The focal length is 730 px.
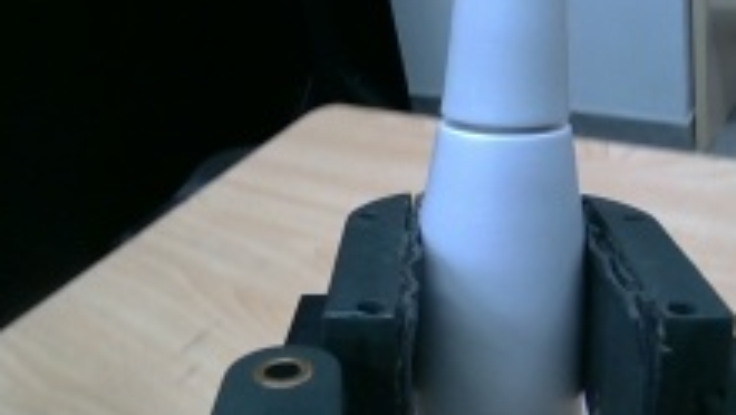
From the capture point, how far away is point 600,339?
8.8 cm

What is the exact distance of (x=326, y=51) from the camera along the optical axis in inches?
58.29

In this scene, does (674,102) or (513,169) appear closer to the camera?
(513,169)

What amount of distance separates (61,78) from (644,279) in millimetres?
1340

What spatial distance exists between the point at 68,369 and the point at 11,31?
92.4cm

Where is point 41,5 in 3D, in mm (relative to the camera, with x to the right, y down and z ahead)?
(-529, -332, 1239)

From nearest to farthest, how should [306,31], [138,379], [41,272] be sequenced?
[138,379] < [41,272] < [306,31]

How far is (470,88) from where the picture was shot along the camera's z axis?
0.088m

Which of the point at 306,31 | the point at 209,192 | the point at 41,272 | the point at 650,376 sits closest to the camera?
the point at 650,376

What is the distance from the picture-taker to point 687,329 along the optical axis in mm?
69

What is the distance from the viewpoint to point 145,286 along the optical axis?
1.705 feet

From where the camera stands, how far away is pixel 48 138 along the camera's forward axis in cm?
128.2

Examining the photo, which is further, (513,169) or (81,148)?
(81,148)

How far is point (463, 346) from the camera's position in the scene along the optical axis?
0.092 m

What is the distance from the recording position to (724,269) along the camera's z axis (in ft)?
1.241

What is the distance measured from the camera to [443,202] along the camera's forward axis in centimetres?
9.1

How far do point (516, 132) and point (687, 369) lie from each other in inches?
1.32

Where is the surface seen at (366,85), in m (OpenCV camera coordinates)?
(0.001, -0.274, 1.643)

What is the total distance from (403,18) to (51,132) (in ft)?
2.722

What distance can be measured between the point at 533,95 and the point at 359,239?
28mm

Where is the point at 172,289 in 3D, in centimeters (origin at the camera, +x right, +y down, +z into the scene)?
(-13.0, 5.5, 50.5)

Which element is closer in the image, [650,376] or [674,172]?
[650,376]

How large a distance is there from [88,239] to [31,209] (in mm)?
121
